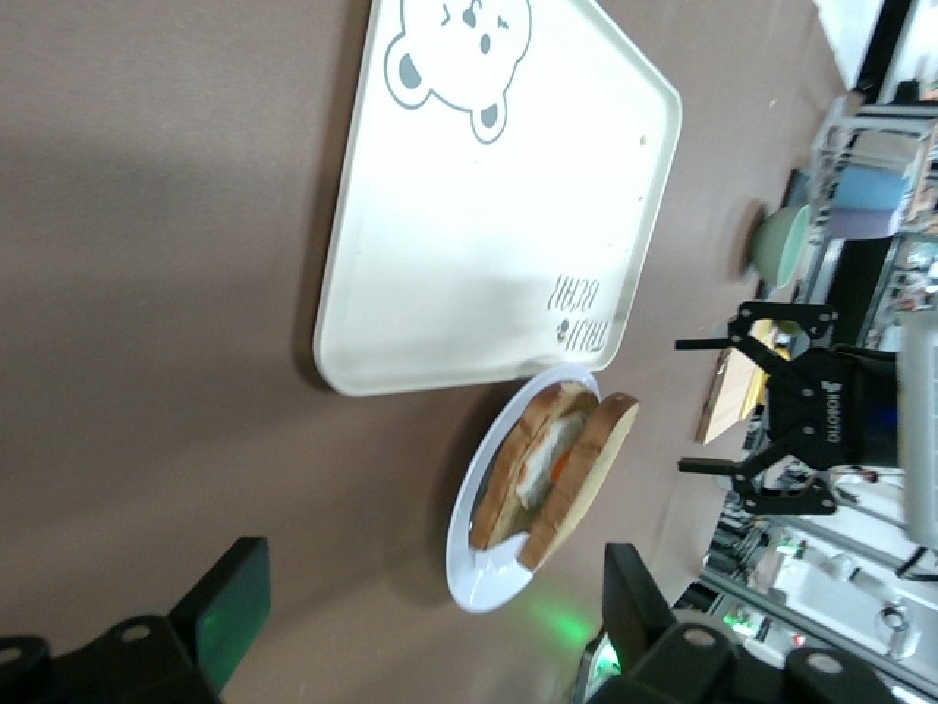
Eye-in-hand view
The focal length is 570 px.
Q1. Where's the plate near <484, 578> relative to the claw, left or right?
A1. right

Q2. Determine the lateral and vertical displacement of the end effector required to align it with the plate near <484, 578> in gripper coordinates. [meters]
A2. 0.019 right; 0.147 down

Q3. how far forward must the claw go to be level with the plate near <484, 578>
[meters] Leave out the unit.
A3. 0.295

